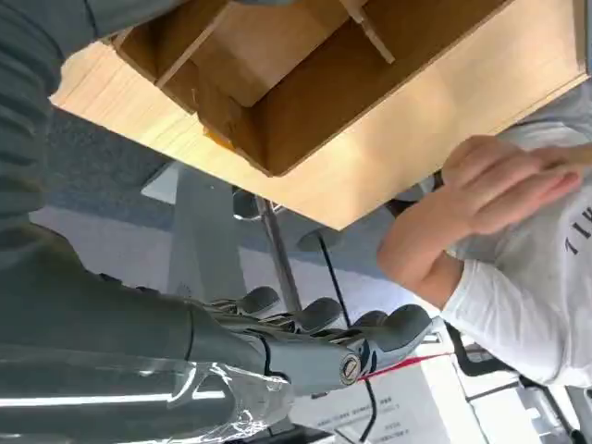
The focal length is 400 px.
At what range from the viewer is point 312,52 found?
0.247 meters

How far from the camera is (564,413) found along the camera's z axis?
1504 mm

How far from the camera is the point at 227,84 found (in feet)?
0.843

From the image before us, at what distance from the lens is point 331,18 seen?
23.3cm

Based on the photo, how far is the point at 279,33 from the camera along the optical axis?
23.6 centimetres

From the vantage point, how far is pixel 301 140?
0.237m

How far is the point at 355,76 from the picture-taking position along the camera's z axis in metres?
0.221

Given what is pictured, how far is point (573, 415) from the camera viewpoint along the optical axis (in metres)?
1.475
